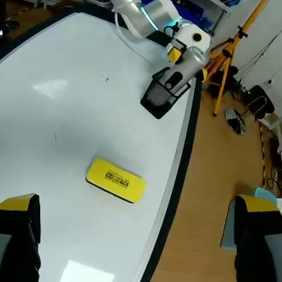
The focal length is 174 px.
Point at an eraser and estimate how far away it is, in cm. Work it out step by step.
Pixel: (116, 180)
Edge pixels: (89, 167), (143, 194)
Span in the image = √((143 − 89)² + (194 − 167)²) = 60 px
Real span ≈ 11.2 cm
Depth = focal length × real span ÷ span in the image = 174 × 11.2 ÷ 60 = 32.5 cm
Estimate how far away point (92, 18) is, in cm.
63.1
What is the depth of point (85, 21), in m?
0.601
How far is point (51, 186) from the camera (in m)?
0.283
